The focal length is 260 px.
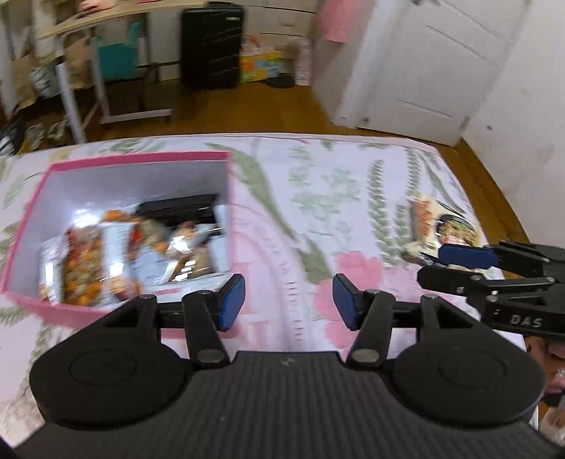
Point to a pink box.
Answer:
(231, 212)

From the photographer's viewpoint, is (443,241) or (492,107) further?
(492,107)

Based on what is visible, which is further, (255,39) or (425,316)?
(255,39)

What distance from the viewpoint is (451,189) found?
0.488 metres

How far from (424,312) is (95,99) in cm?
144.6

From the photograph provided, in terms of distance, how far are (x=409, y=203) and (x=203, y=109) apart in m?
1.164

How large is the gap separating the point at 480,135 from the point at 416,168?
1357 millimetres

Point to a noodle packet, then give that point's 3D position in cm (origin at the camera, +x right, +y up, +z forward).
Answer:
(445, 230), at (26.0, -1.8, 37.3)

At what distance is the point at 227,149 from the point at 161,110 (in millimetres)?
887

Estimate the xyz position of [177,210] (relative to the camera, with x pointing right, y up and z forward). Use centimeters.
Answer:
(-14.1, 1.2, 32.3)

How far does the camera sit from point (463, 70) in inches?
41.30

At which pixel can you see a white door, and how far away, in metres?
(424, 64), 1.043 metres

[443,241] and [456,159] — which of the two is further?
[456,159]

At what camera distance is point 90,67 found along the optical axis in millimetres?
864

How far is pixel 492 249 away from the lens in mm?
177

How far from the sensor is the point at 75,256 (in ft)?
0.826

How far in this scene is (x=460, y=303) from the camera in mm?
322

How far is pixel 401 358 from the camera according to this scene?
0.182ft

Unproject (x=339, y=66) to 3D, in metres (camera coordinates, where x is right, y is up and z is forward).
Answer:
(0.286, 0.800, 1.202)

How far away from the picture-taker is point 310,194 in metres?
0.409
